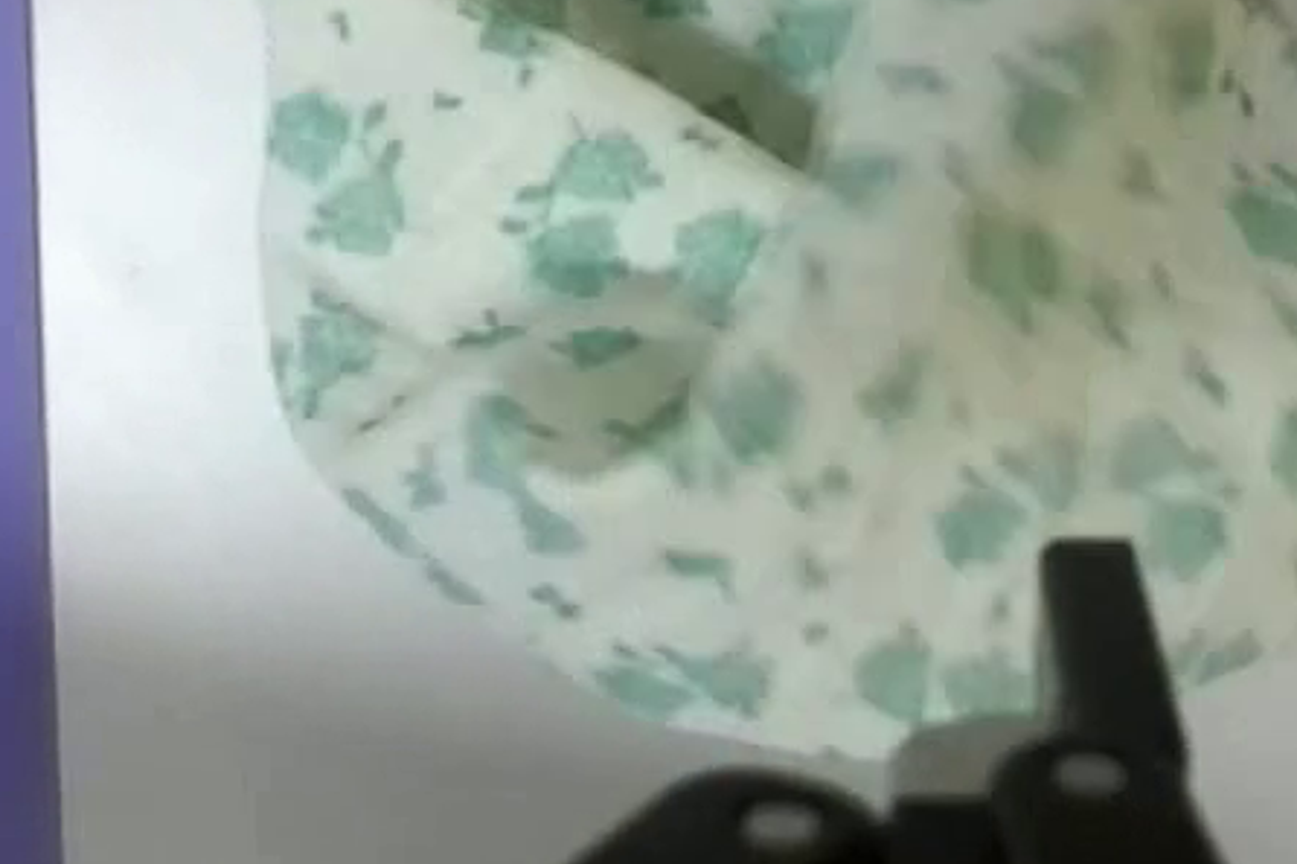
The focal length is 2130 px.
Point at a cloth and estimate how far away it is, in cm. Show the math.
Location: (699, 170)
Endpoints: (297, 432), (1278, 27)
Apparent size = √((1278 - 297)² + (432 - 27)²) = 1061 px
True size ≈ 16.8 cm
Distance = focal length · true size / apparent size = 2130 · 16.8 / 1061 = 33.7 cm
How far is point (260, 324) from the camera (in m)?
0.34
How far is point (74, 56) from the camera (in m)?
0.32
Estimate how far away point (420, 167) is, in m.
0.32
